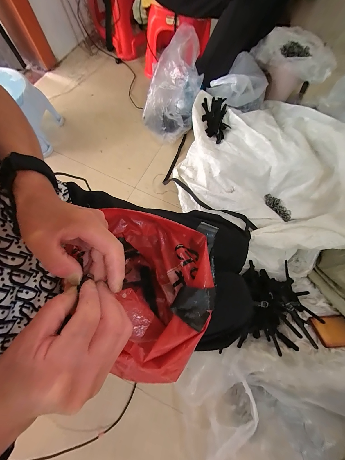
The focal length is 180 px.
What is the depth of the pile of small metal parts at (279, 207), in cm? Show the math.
Opposite edges: (264, 195), (291, 219)
Real span: about 12.2 cm
Span in the image = sqrt((291 - 264)^2 + (219 - 195)^2) = 36 px
Distance from the camera = focal length * real span / span in the image = 180 * 12.2 / 36 = 61.0 cm
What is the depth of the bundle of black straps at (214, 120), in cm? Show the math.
Opposite edges: (212, 97), (220, 143)
Real span: about 17.1 cm
Span in the image = sqrt((220 - 212)^2 + (143 - 97)^2) = 47 px
Distance from the camera = focal length * real span / span in the image = 180 * 17.1 / 47 = 65.5 cm
